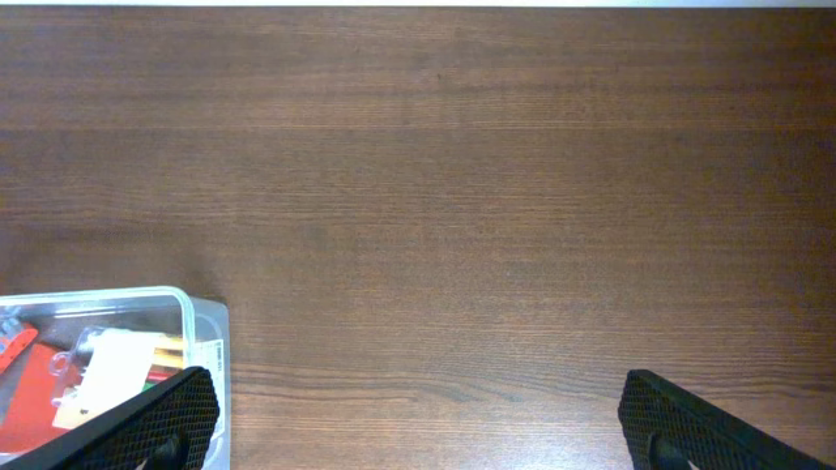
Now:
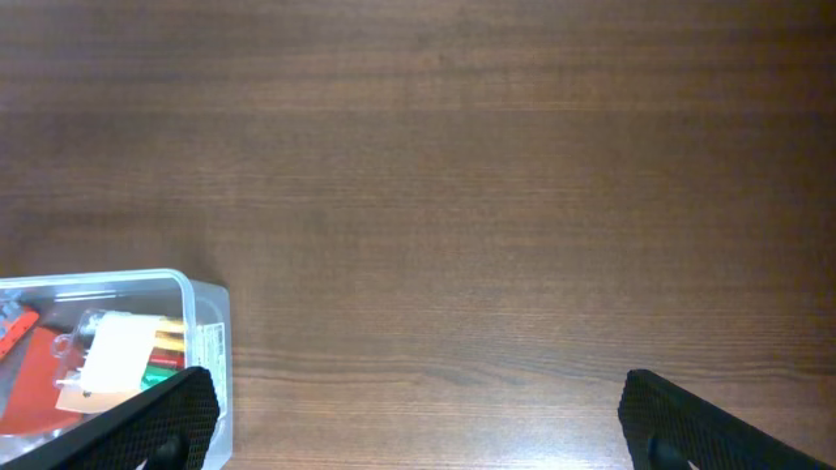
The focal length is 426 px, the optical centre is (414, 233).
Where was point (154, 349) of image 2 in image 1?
[153, 366]
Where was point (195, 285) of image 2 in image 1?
[195, 302]
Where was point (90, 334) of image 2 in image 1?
[89, 352]
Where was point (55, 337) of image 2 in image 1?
[53, 354]
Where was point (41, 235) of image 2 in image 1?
[41, 251]
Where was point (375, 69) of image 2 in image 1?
[374, 89]
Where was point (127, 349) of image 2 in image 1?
[125, 366]
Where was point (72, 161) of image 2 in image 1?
[74, 178]
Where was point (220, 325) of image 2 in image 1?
[219, 342]
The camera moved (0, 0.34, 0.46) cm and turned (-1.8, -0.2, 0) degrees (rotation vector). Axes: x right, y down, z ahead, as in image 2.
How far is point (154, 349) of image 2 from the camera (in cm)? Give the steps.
In image 1: (153, 366)
Lens distortion: small
With the camera's turn undone = (153, 366) rotated by (1.8, 0.2, 0) degrees = (157, 351)
Shift in x = 157 - 154 = 3 px, too small to triangulate
Depth ≈ 37.3 cm
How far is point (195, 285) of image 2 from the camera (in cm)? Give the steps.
In image 1: (195, 302)
Lens distortion: small
With the camera's turn undone = (195, 302) rotated by (1.8, 0.2, 0) degrees = (198, 288)
Shift in x = 198 - 195 = 3 px, too small to triangulate
Depth ≈ 34.4 cm
